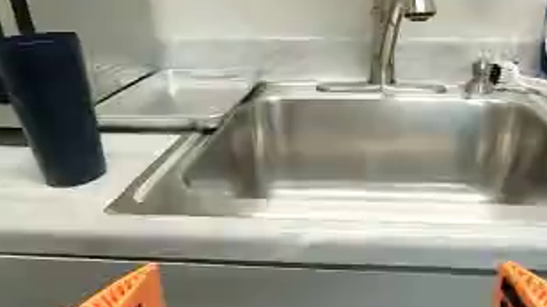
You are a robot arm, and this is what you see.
<question>longest dimension the dark cup
Round it.</question>
<answer>16 centimetres</answer>
